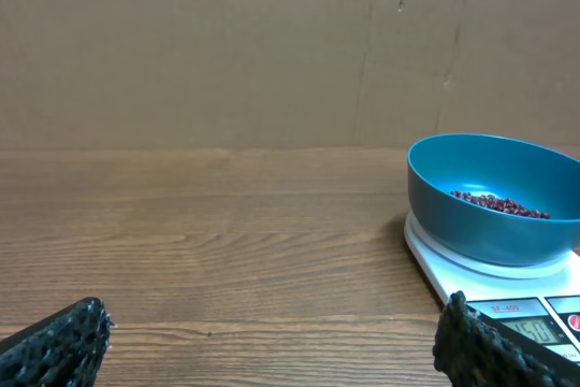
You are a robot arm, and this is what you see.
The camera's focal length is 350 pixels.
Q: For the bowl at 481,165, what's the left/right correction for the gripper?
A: That's 229 millimeters right.
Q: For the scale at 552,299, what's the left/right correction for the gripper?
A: That's 227 millimeters right.
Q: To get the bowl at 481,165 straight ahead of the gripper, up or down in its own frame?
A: You'd move down.
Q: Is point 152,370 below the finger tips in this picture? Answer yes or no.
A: Yes.
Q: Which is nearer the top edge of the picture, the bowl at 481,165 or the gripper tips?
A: The bowl at 481,165 is closer to the top edge than the gripper tips.
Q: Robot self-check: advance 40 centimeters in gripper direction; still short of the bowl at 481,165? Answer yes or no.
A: No.
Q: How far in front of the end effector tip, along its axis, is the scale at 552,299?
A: 148 millimeters from the fingertips.
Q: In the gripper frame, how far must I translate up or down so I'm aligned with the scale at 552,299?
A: You'd move 131 millimeters down.
